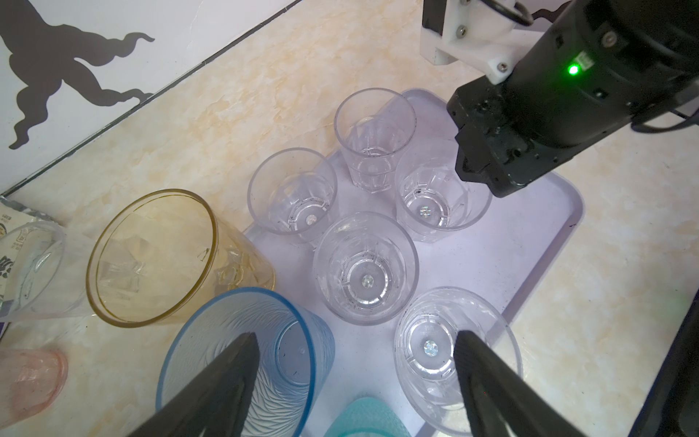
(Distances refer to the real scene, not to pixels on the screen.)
Prompt: Please determine how far apart pixel (x=273, y=150) and pixel (x=566, y=337) are.
Response: Close to 40.0 cm.

Prompt: Between pixel (x=384, y=379) and pixel (x=518, y=79), what's the distance?
Response: About 25.3 cm, straight-line.

Prompt: What's the distance to pixel (x=567, y=34) from the camera position?
Response: I'd say 10.9 cm.

Prompt: Pixel (x=566, y=337) and pixel (x=533, y=55): which is further from the camera?
Response: The farther one is pixel (x=566, y=337).

Prompt: What's the camera's distance to pixel (x=518, y=79)?
Response: 13.6 cm or so.

Prompt: Depth of pixel (x=273, y=150) from the viewer?
Response: The camera is 35.7 cm from pixel (x=273, y=150).

Prompt: Tell me if pixel (x=161, y=402) is farther away than pixel (x=384, y=379). Return a boolean.
Response: false

